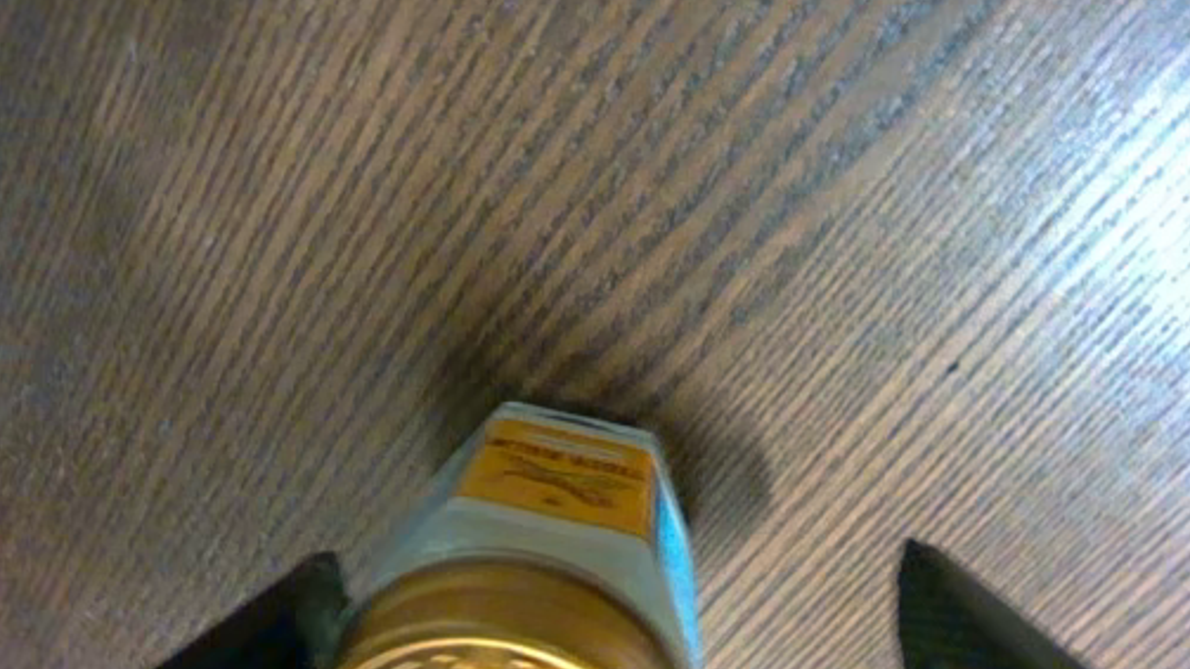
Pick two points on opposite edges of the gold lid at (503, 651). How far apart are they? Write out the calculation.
Real size ≈ 3.1 cm
Edge pixels: (346, 651), (663, 651)
Size in the image = 663 − 346 = 317 px
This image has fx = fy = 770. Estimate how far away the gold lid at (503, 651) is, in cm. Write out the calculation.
Depth = focal length × real size ÷ size in the image = 770 × 3.1 ÷ 317 = 7.5 cm
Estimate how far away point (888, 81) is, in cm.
10.2
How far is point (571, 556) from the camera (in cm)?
8.0
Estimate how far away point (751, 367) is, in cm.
11.5
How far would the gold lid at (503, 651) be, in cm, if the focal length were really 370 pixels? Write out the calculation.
Depth = focal length × real size ÷ size in the image = 370 × 3.1 ÷ 317 = 3.6 cm
